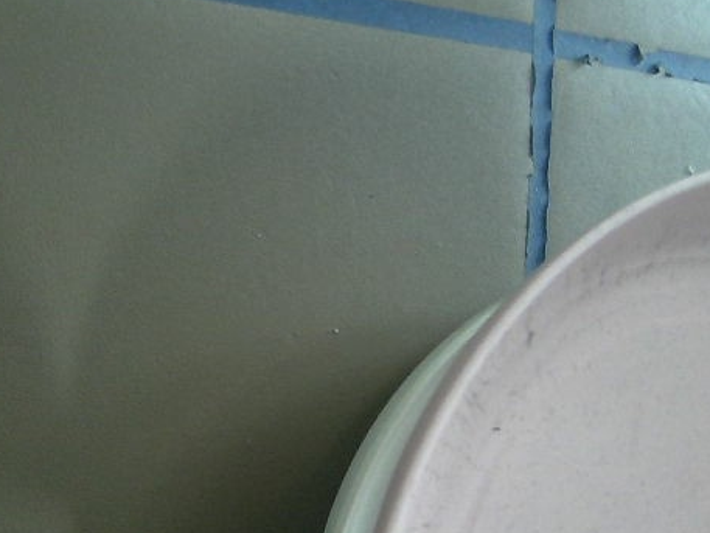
What depth does the camera see the point at x=272, y=529 at?
a. 217 mm
b. 387 mm
a
Distance between the point at x=146, y=167 and the point at x=121, y=22 please
a. 18 mm
b. 39 mm
b
distance the point at x=36, y=226 and the point at x=409, y=148
a. 118 mm
b. 217 mm
a
Determine the distance from the point at x=272, y=529 to the point at x=160, y=390.
a. 97 mm
b. 57 mm
b
How far away does the point at x=409, y=148 sit from the point where this was shot?
a. 238 mm
b. 119 mm
a
Estimate the distance between the camera and the point at x=160, y=390.
a. 1263 mm
b. 200 mm
c. 683 mm
d. 370 mm
b
How far does the point at x=36, y=226 lie from the point of view of this shot?
a. 376 mm
b. 184 mm
b
